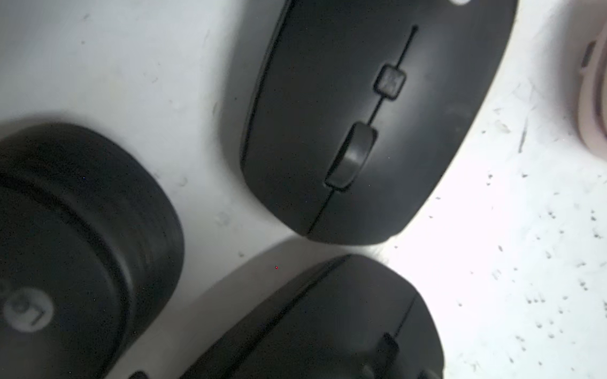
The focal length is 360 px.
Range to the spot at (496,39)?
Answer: The spot at (496,39) sits 9.3cm from the camera.
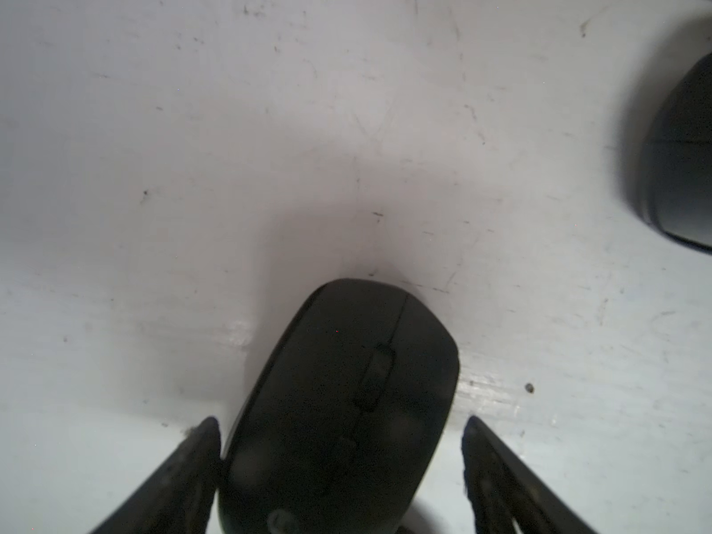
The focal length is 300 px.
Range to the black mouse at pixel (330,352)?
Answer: The black mouse at pixel (330,352) sits 8.4cm from the camera.
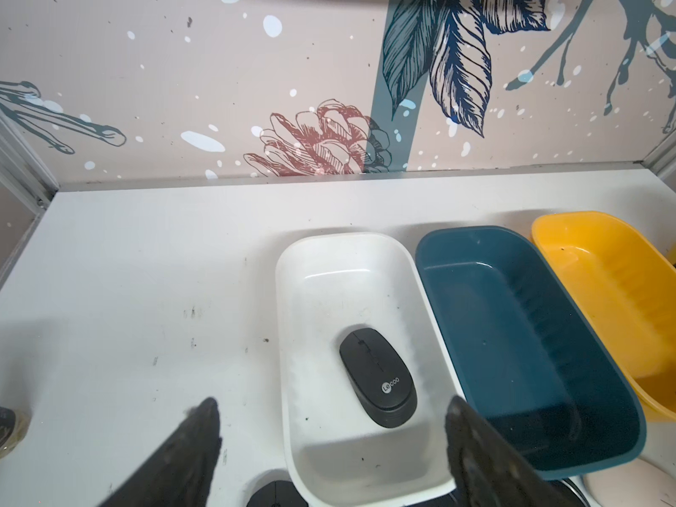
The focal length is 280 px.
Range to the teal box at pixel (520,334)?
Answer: The teal box at pixel (520,334) sits 36.8cm from the camera.
